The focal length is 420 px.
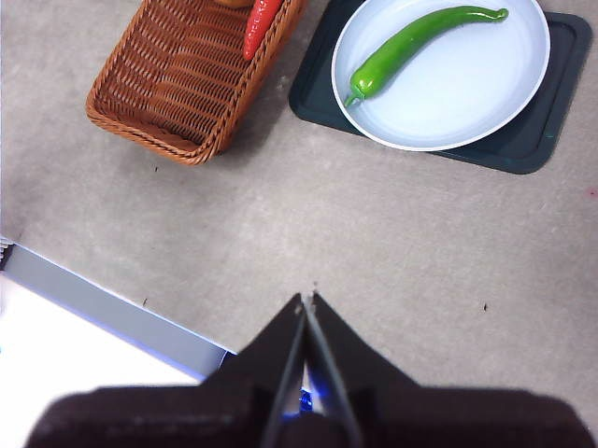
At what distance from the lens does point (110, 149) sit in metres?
0.54

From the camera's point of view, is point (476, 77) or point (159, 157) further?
point (159, 157)

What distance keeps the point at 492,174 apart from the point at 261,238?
234 millimetres

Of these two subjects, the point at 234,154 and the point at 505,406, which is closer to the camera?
the point at 505,406

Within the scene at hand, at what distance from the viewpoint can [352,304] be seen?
0.40 meters

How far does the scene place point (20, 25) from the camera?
2.189ft

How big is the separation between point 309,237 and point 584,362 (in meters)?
0.25

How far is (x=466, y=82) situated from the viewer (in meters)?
0.41

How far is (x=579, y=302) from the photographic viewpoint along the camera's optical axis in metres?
0.34

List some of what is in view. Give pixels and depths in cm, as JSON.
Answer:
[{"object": "plate", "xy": [467, 92], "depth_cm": 40.5}]

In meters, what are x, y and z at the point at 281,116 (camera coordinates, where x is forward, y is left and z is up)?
(0.473, 0.028, 0.120)

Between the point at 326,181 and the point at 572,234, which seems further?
the point at 326,181

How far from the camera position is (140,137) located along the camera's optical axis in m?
0.46

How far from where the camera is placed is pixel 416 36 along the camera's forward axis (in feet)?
1.35

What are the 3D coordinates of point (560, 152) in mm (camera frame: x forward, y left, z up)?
(375, -224, 62)

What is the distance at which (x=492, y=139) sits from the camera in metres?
0.39

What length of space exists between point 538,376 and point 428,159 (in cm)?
21.0

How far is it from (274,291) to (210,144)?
0.532ft
